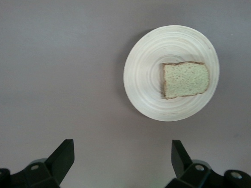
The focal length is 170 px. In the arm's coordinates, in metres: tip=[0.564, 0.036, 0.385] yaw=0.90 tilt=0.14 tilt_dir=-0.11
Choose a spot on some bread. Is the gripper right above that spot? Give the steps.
Bread: pixel (185, 79)
Spot straight below the gripper: (121, 81)
Error right in the image ≈ 0.204 m
Error up in the image ≈ 0.007 m
Image right, in the arm's axes = (cos(yaw), sin(yaw)) = (cos(0.90), sin(0.90)) = (0.622, 0.783)
Image up, in the arm's axes = (-sin(yaw), cos(yaw)) = (-0.783, 0.622)
Move = error right · image right + error up · image up = 0.204 · (0.622, 0.783) + 0.007 · (-0.783, 0.622) = (0.121, 0.164) m
Goal = tip + move = (0.564, 0.036) + (0.121, 0.164) = (0.685, 0.200) m
Distance to move = √(0.121² + 0.164²) = 0.204 m
Lined up (within 0.02 m)? 0.204 ≥ 0.02, so no
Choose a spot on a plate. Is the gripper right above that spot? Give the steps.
Plate: pixel (142, 74)
Spot straight below the gripper: (121, 81)
Error right in the image ≈ 0.069 m
Error up in the image ≈ 0.025 m
Image right, in the arm's axes = (cos(yaw), sin(yaw)) = (cos(0.90), sin(0.90)) = (0.622, 0.783)
Image up, in the arm's axes = (-sin(yaw), cos(yaw)) = (-0.783, 0.622)
Move = error right · image right + error up · image up = 0.069 · (0.622, 0.783) + 0.025 · (-0.783, 0.622) = (0.023, 0.070) m
Goal = tip + move = (0.564, 0.036) + (0.023, 0.070) = (0.587, 0.106) m
Distance to move = √(0.023² + 0.070²) = 0.074 m
Lined up (within 0.02 m)? 0.074 ≥ 0.02, so no
